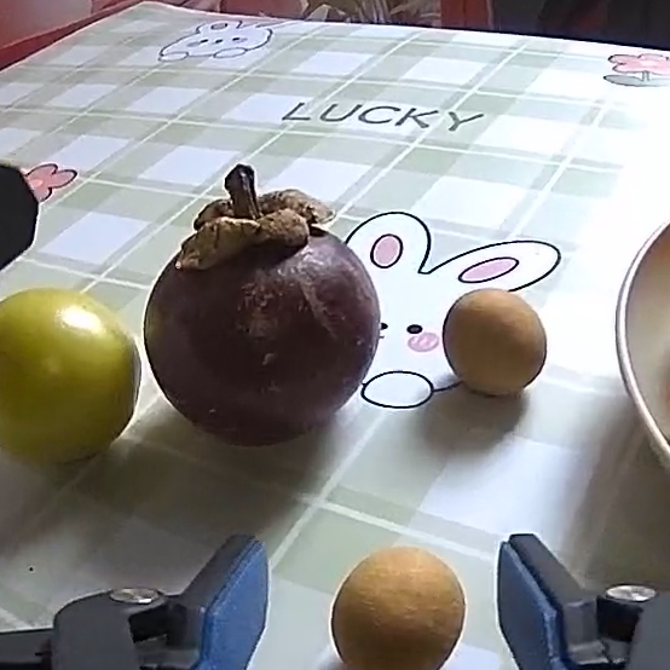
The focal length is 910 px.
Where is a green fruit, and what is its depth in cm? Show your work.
Pixel: (55, 373)
Endpoints: (55, 288), (55, 465)
Apparent size = 465 − 288 = 177 px
Physical size ≈ 4.5 cm
Depth = focal length × physical size ÷ apparent size = 910 × 4.5 ÷ 177 = 23.1 cm
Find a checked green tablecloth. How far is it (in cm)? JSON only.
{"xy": [481, 68], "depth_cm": 43.3}
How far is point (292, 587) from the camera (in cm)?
19.4
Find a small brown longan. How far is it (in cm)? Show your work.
Pixel: (496, 342)
Endpoints: (494, 288), (494, 397)
Apparent size = 397 − 288 = 109 px
Physical size ≈ 2.8 cm
Depth = focal length × physical size ÷ apparent size = 910 × 2.8 ÷ 109 = 23.4 cm
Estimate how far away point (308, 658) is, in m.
0.178
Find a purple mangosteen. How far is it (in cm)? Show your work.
Pixel: (264, 340)
Endpoints: (197, 426), (325, 229)
Apparent size = √((325 − 197)² + (426 − 229)²) = 235 px
Physical size ≈ 5.7 cm
Depth = focal length × physical size ÷ apparent size = 910 × 5.7 ÷ 235 = 22.1 cm
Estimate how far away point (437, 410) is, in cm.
23.6
